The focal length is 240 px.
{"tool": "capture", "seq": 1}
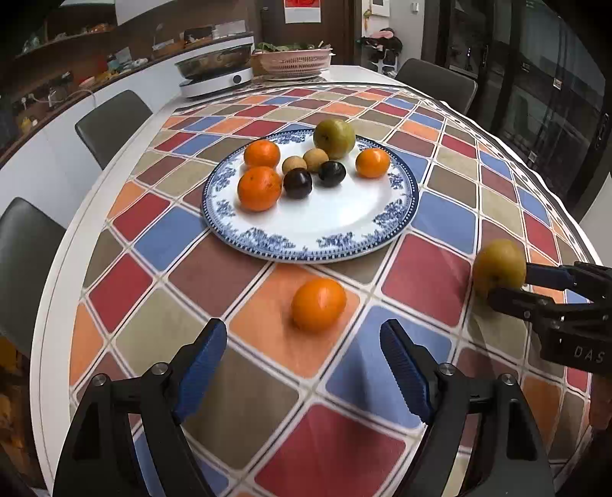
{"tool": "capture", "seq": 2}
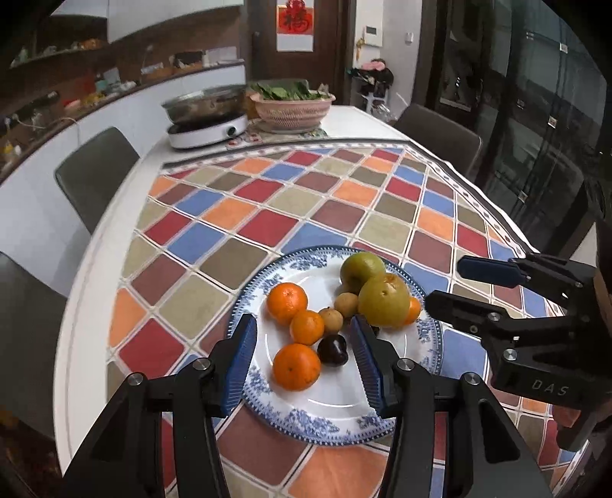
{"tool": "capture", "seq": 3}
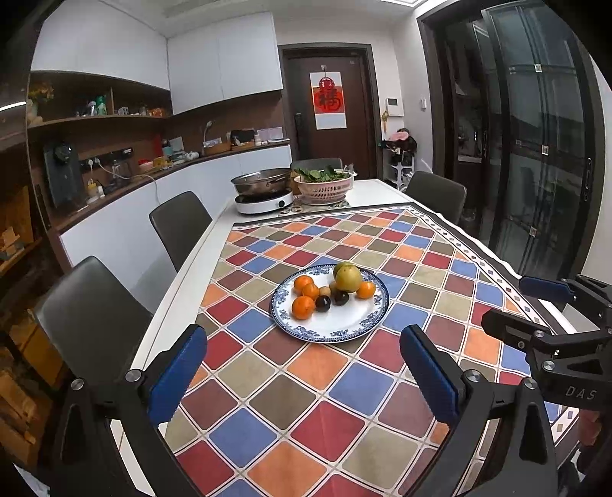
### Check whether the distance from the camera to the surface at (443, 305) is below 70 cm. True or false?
True

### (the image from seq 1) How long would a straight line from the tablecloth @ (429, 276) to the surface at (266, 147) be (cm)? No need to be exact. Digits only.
20

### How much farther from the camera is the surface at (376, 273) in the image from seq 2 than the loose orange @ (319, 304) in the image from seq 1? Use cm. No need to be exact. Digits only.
9

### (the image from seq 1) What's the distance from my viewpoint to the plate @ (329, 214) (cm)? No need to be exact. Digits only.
20

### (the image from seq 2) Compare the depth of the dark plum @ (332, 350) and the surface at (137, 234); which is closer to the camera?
dark plum @ (332, 350)

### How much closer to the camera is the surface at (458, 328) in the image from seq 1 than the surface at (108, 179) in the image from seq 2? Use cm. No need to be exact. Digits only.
38

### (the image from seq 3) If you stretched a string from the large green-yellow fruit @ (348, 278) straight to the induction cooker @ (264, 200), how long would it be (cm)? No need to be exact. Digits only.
59

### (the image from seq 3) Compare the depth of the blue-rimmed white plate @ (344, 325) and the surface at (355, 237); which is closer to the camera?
blue-rimmed white plate @ (344, 325)

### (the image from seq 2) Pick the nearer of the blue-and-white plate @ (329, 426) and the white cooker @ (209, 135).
blue-and-white plate

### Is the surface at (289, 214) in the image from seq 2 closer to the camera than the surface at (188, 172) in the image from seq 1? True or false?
False

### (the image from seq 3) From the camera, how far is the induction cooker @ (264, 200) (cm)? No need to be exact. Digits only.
88

